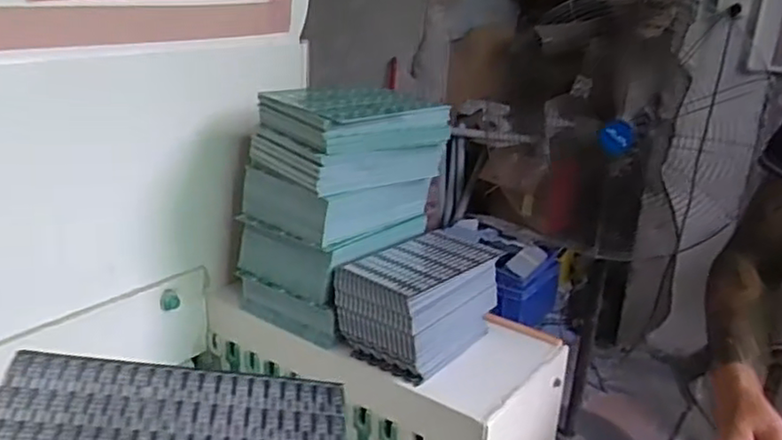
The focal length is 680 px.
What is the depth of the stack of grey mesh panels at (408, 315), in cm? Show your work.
Edge pixels: (333, 301), (496, 301)
Physical size ≈ 18.2 cm
Size in the image = 496 - 333 = 163 px
Distance = focal length × physical size / size in the image = 680 × 18.2 / 163 = 75.9 cm
